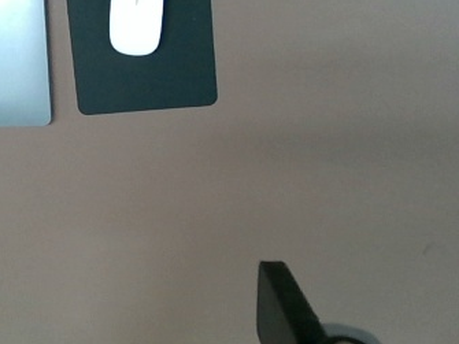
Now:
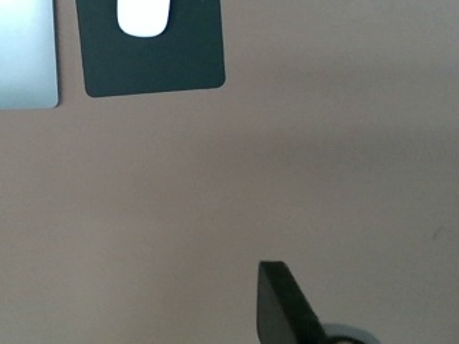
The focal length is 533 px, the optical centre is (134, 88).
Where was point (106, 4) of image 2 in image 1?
[98, 23]
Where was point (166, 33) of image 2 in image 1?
[158, 52]
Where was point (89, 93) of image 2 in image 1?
[82, 111]
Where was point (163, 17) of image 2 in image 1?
[155, 35]
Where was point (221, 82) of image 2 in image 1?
[213, 100]
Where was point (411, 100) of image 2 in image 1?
[402, 118]
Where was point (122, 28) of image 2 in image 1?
[114, 46]
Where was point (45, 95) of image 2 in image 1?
[38, 112]
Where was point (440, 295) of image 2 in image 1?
[430, 310]
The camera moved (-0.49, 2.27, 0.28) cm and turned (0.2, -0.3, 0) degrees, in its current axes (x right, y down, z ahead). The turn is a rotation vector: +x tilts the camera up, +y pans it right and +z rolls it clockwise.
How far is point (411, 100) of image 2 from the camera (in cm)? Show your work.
Same point in image 1: (402, 118)
Lens distortion: small
Without the rotation = (402, 118) rotated by (-0.2, 0.3, 0) degrees = (406, 120)
Shift in y = 120 - 100 = 20 px
Pixels from centre = 120 - 88 = 32 px
Depth = (focal length * move down - pixels from centre * move ahead) / shift = (533 * 2.27 - 32 * 0.28) / 20 = (1209.91 - 8.96) / 20 = 1200.95 / 20 = 60.0 cm
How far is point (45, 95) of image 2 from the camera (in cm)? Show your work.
Same point in image 1: (38, 112)
Lens distortion: small
Without the rotation = (38, 112) rotated by (-0.2, 0.3, 0) degrees = (41, 114)
Shift in y = 114 - 95 = 19 px
Pixels from centre = 114 - 88 = 26 px
Depth = (focal length * move down - pixels from centre * move ahead) / shift = (533 * 2.27 - 26 * 0.28) / 19 = (1209.91 - 7.28) / 19 = 1202.63 / 19 = 63.3 cm
